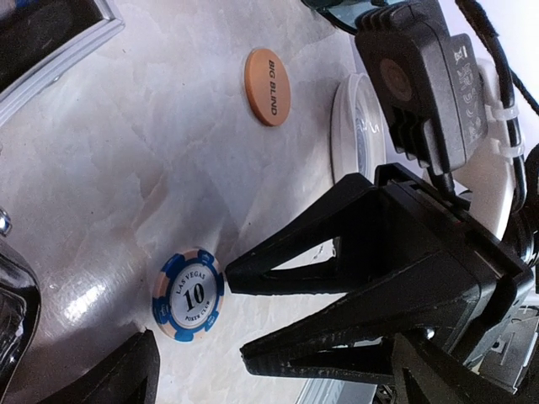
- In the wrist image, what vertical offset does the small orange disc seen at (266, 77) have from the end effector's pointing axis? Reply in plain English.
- The tool-frame vertical offset from the gripper line to the small orange disc seen at (266, 77) comes out to 3.2in up.
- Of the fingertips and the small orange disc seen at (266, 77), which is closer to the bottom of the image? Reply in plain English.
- The fingertips are closer to the bottom edge than the small orange disc seen at (266, 77).
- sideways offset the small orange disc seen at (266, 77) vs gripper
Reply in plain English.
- The side offset from the fingertips to the small orange disc seen at (266, 77) works out to 0.1in to the left.
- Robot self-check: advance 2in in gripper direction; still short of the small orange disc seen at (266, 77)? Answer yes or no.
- Yes.
